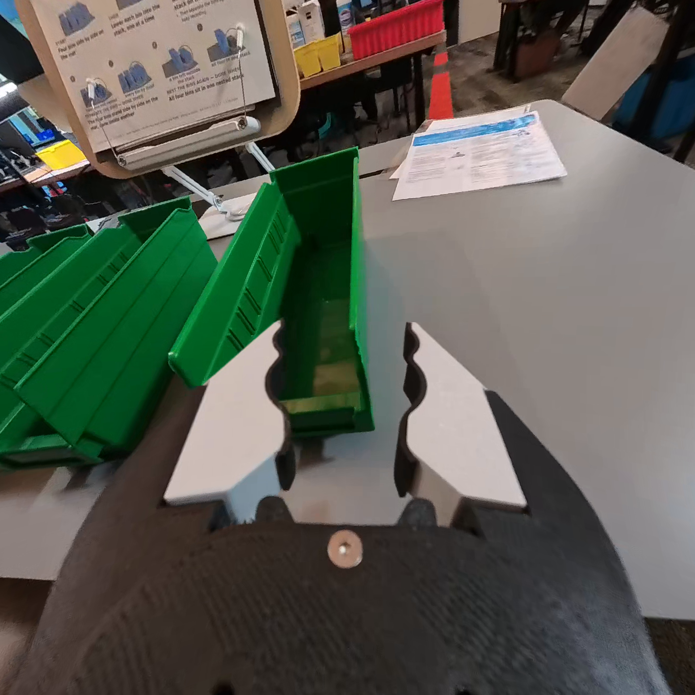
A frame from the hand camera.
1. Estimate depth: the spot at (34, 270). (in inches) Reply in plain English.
Seen from the camera, the spot at (34, 270) lies at a depth of 12.8in.
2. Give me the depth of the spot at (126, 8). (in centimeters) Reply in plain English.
Seen from the camera, the spot at (126, 8) lies at a depth of 34.7cm.
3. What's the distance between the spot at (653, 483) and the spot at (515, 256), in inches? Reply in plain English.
Taking depth into account, the spot at (653, 483) and the spot at (515, 256) are 8.5in apart.
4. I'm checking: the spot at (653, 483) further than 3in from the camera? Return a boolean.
true
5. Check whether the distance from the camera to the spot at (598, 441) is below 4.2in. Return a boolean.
false
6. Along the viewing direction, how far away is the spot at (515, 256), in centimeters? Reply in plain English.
In this image, the depth of the spot at (515, 256) is roughly 29.4cm.
